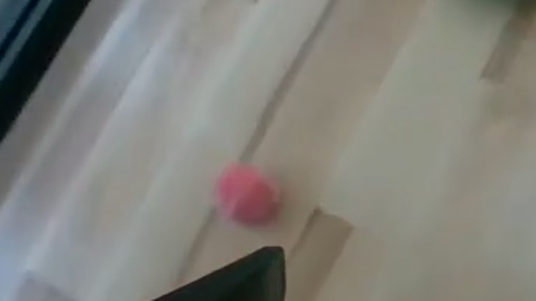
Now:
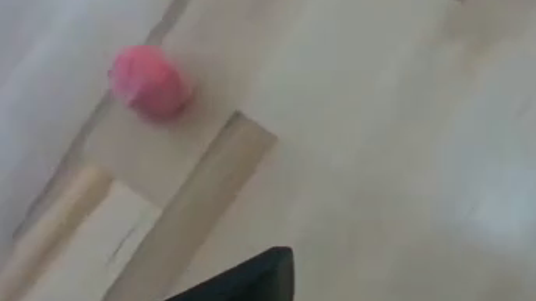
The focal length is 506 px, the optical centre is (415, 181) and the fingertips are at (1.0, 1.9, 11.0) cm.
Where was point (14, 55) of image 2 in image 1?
[142, 187]
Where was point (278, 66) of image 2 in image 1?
[348, 163]
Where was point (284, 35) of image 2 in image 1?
[350, 136]
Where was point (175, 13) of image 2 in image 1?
[260, 133]
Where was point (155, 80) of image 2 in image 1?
[248, 193]
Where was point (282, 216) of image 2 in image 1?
[366, 291]
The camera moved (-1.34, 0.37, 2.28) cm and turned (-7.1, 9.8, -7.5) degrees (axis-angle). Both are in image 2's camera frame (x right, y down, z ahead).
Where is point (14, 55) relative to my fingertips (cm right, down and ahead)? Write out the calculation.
In image 1: (142, 187)
Lens distortion: small, but the parallax is too slight for a reliable depth
Depth by eye ≈ 21.9 cm
Right of the camera ≈ -17.6 cm
Down from the camera ≈ -5.5 cm
From the fingertips = (right, down, depth) - fingertips = (-17.6, -5.5, 21.9) - (1.0, 1.9, 11.0) = (-18.6, -7.4, 10.9) cm
Between the fingers? no
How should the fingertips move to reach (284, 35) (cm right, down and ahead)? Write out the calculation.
In image 1: (350, 136)
Lens distortion: small, but the parallax is too slight for a reliable depth
Depth by eye ≈ 22.9 cm
Right of the camera = (x - centre x) * depth / focal length = (284 - 415) * 22.9 / 506 = -5.9 cm
Down from the camera = (y - centre y) * depth / focal length = (35 - 181) * 22.9 / 506 = -6.6 cm
From the fingertips = (right, down, depth) - fingertips = (-5.9, -6.6, 22.9) - (1.0, 1.9, 11.0) = (-6.9, -8.5, 11.9) cm
Between the fingers? no
